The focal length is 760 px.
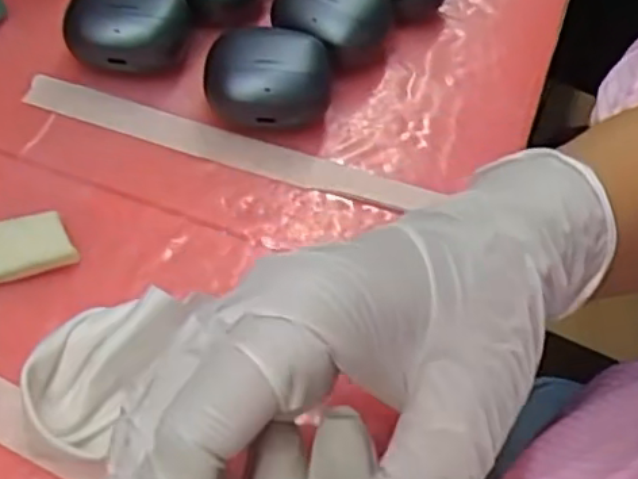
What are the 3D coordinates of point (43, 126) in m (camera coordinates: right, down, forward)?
(-0.122, -0.050, 0.333)

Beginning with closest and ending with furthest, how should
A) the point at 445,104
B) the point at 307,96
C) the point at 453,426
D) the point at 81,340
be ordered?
the point at 453,426, the point at 81,340, the point at 307,96, the point at 445,104

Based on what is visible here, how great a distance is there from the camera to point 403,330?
0.581ft

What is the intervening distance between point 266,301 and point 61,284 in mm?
138

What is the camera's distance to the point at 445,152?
0.349 meters

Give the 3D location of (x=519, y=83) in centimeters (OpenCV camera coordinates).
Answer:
(9.9, -7.7, 37.8)

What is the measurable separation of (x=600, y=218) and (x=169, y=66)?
0.208m

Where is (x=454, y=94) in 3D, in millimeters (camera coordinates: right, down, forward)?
(66, -70, 369)

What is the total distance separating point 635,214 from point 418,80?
0.505ft

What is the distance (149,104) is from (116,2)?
4.8 cm

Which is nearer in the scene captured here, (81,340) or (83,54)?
(81,340)

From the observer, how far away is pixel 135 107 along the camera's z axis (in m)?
0.346

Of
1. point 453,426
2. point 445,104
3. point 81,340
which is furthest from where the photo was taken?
point 445,104

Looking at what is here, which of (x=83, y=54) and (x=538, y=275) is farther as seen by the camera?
(x=83, y=54)

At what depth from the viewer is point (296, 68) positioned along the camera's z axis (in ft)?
1.070

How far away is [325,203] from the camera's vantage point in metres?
0.319

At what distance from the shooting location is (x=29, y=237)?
0.287m

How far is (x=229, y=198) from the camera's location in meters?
0.318

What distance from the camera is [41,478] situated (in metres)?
0.245

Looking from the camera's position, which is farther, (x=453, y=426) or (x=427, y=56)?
(x=427, y=56)

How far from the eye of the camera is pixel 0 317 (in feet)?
0.909

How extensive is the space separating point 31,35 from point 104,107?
6.5cm

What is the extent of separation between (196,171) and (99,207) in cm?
4.5
